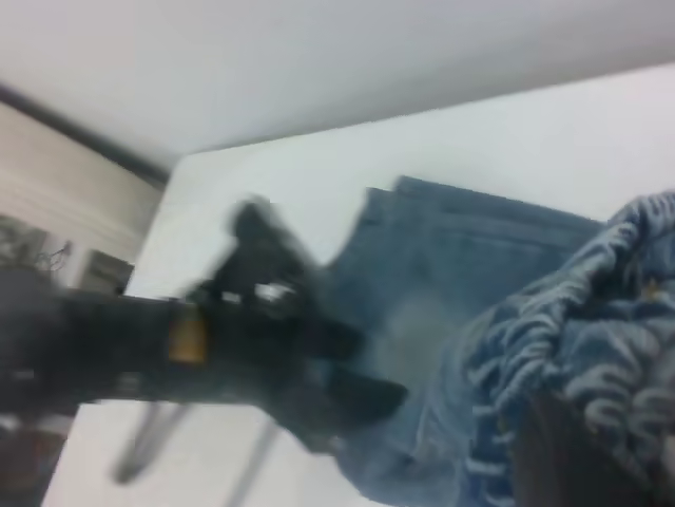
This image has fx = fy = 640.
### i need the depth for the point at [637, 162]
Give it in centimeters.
About 38.9 cm from the camera.

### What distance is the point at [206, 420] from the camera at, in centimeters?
69.3 cm or so.

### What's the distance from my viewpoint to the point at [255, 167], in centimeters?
Depth: 81.4 cm.

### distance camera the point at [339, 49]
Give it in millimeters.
587 mm.

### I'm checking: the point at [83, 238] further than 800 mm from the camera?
Yes.

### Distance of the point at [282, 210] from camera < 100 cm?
Yes.

